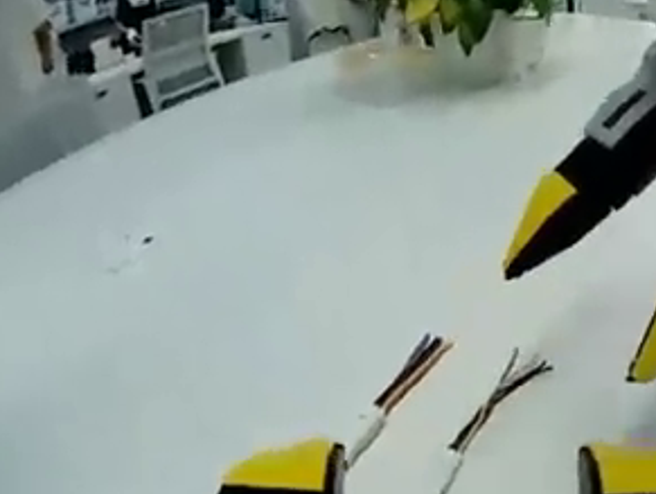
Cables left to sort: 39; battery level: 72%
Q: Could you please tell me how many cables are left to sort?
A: There are 39 cables left to sort.
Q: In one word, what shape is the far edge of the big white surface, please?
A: Curved
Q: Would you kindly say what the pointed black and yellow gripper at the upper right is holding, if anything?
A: It does not appear to be holding anything.
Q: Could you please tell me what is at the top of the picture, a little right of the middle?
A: It is a leafy plant in a white pot.
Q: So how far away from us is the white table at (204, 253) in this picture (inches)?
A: It's about 17 inches away.
